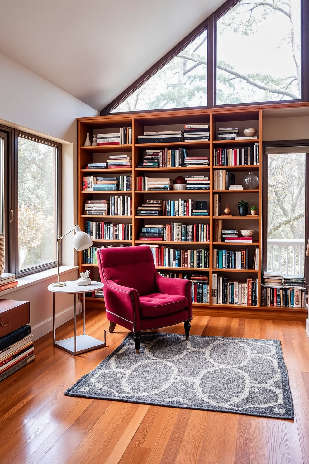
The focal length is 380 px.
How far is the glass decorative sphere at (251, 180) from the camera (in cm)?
448.0
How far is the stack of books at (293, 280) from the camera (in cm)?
442.2
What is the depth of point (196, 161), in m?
4.496
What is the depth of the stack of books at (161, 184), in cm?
462.9
